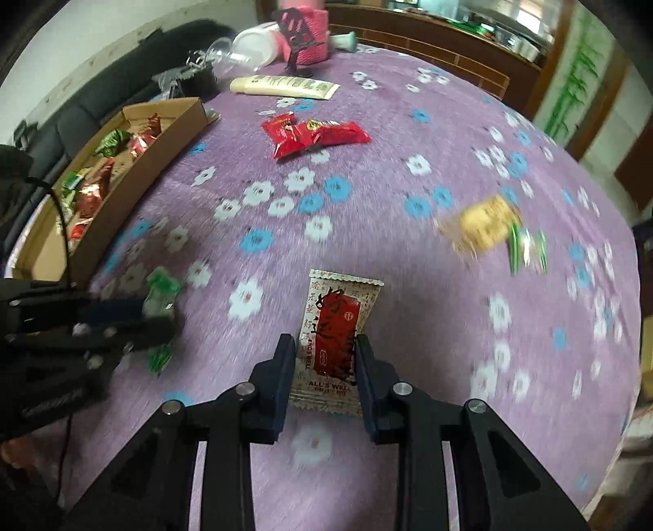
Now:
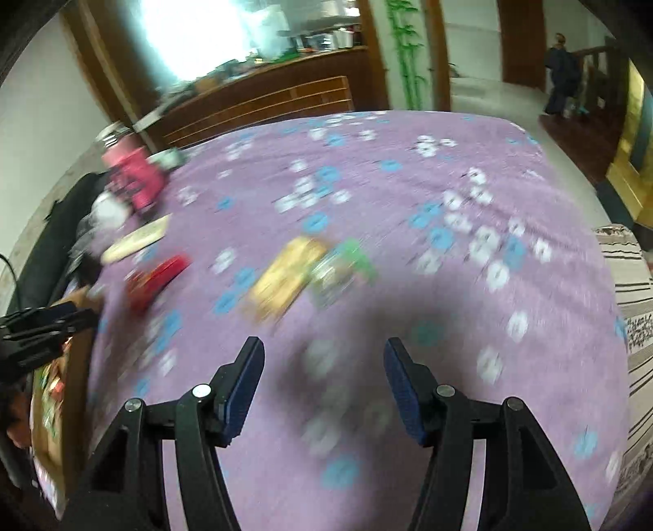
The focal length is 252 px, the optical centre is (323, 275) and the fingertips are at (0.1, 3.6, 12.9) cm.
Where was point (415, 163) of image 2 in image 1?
[579, 208]
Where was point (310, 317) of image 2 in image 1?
[501, 273]
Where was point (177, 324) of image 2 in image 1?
[348, 193]
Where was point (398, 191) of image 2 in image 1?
[564, 219]
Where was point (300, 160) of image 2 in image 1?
[497, 131]
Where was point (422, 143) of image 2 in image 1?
[581, 194]
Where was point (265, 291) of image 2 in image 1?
[475, 223]
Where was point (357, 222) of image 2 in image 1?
[539, 221]
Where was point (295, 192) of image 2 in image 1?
[492, 156]
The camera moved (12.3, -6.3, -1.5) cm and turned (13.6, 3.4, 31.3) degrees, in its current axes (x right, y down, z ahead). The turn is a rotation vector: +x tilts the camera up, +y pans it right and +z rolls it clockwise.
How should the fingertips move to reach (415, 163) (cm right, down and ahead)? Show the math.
Same point in image 1: (579, 208)
Lens distortion: too large to triangulate
Depth ≈ 24.3 cm
Right of the camera ≈ 10.1 cm
Down from the camera ≈ -12.2 cm
Offset = (right, down, depth) - fingertips = (10.1, -12.2, 24.3) - (0.1, 3.6, 12.9) = (10.0, -15.8, 11.4) cm
Would closing now pinch that exact spot? no
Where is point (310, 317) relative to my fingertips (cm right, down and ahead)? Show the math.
Same point in image 1: (501, 273)
Lens distortion: too large to triangulate
Depth ≈ 18.1 cm
Right of the camera = (x - centre x) × depth / focal length = (310 - 323) × 18.1 / 252 = -0.9 cm
Down from the camera = (y - centre y) × depth / focal length = (317 - 275) × 18.1 / 252 = 3.0 cm
Offset = (right, down, depth) - fingertips = (-0.9, 3.0, 18.1) - (0.1, 3.6, 12.9) = (-1.0, -0.6, 5.2) cm
Would closing now pinch that exact spot? no
